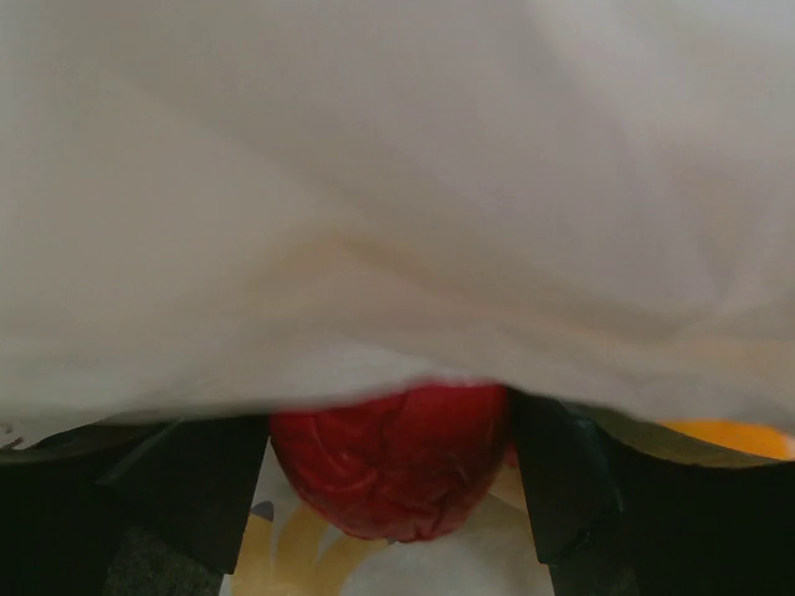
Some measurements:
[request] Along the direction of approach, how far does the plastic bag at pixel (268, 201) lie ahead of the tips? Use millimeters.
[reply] 46mm
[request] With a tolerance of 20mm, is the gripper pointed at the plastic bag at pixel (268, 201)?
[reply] No
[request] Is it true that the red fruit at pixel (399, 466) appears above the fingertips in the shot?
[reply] No
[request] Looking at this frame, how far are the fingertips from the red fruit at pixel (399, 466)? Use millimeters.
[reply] 39mm
